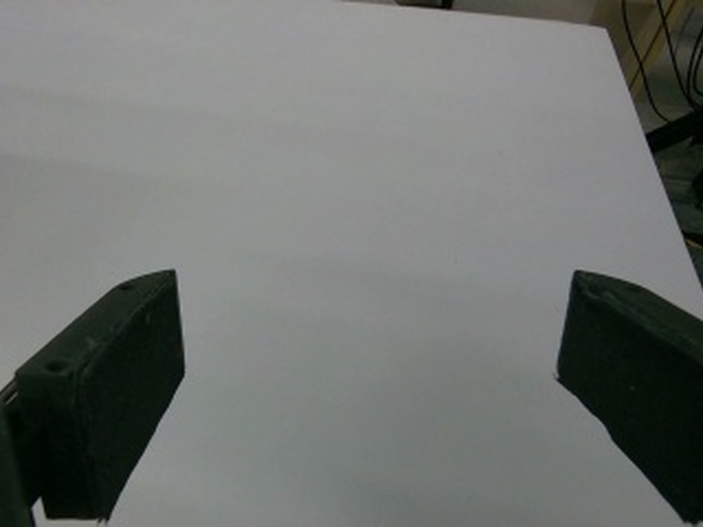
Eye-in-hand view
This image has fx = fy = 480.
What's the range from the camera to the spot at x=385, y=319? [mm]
188 mm
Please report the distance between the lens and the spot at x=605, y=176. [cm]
25.6 cm
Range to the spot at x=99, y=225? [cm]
21.9 cm
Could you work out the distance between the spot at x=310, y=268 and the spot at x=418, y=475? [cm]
9.3 cm
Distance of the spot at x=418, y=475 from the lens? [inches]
5.8 in
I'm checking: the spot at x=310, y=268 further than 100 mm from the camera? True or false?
true
